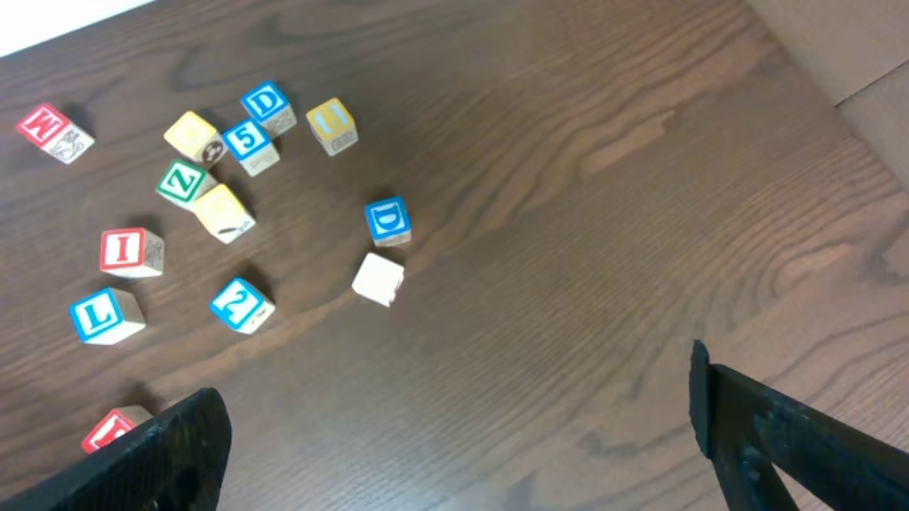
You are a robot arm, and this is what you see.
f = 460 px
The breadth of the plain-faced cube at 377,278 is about 3.3 cm.
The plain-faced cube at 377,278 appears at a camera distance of 35.6 cm.
